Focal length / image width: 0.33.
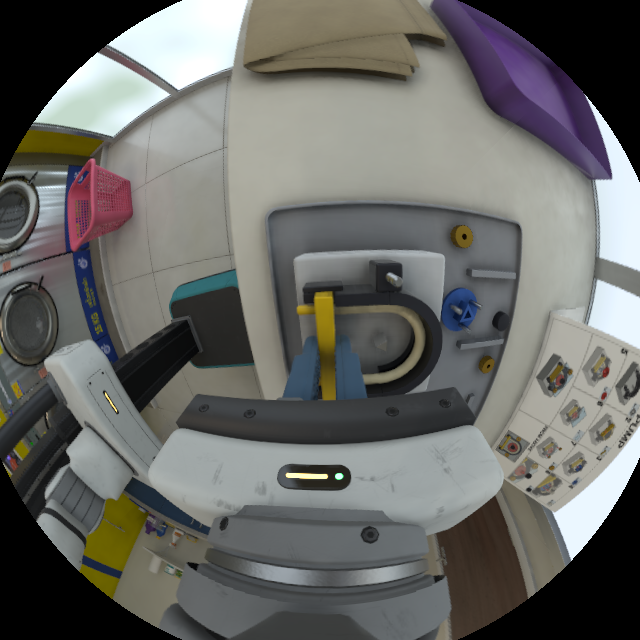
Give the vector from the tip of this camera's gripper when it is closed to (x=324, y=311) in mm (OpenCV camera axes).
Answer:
(-3, -26, -29)

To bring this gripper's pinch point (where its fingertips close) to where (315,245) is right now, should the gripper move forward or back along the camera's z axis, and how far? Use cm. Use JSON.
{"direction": "forward", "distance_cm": 3.4}

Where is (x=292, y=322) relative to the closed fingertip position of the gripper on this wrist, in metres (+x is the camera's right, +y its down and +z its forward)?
(-0.036, -0.018, 0.065)

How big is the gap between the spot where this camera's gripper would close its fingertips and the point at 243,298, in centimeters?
11.9

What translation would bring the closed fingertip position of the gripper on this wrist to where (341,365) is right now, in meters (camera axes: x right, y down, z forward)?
(0.006, 0.005, -0.044)

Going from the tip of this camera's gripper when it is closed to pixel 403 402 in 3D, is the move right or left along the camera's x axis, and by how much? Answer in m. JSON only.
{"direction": "right", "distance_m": 0.024}

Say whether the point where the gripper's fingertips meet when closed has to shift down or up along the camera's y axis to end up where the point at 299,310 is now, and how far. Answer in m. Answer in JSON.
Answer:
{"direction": "up", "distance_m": 0.027}

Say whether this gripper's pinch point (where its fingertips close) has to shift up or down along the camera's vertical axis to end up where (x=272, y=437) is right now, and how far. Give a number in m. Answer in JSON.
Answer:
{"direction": "down", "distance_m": 0.016}

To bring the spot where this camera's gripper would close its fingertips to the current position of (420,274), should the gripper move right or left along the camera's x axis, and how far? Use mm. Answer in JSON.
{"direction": "right", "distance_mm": 74}

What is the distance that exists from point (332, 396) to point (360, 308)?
7.3 centimetres

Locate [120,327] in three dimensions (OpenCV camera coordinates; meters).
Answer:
(-1.602, 0.060, 1.144)

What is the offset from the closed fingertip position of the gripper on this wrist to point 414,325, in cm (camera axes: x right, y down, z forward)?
(6.5, -1.7, -1.5)

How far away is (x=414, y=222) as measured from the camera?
181 mm

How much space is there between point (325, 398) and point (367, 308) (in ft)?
0.26

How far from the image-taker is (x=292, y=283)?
0.694 feet

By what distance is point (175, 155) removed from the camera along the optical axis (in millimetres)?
743

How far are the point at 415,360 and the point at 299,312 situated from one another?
0.10 metres

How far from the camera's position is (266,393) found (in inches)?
10.73

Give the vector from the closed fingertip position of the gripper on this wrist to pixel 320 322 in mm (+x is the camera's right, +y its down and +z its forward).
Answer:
(-6, -19, -26)

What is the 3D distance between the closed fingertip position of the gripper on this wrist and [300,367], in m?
0.05
